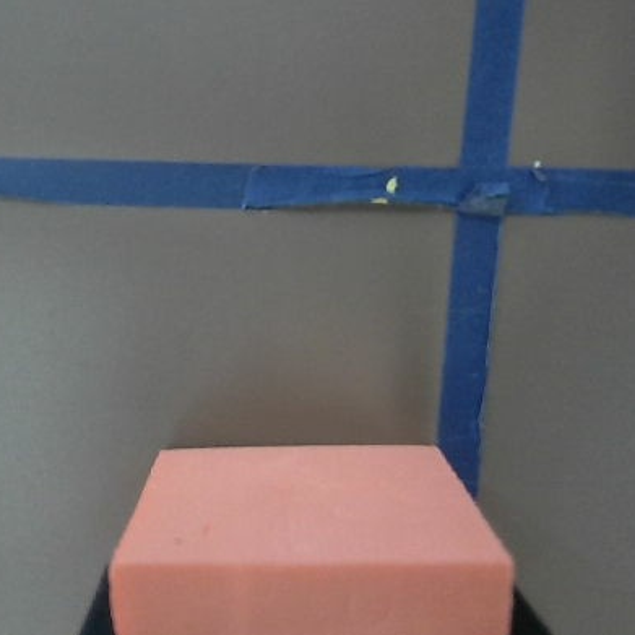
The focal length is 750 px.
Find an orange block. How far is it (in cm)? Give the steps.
Location: (301, 577)
Edge pixels: (111, 578), (512, 578)
Size in the image = 512 - 111 = 401 px
Physical size ≈ 6.0 cm
Depth = focal length * physical size / size in the image = 750 * 6.0 / 401 = 11.2 cm
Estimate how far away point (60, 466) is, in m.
0.177
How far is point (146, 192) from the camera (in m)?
0.167
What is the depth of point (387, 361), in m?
0.168
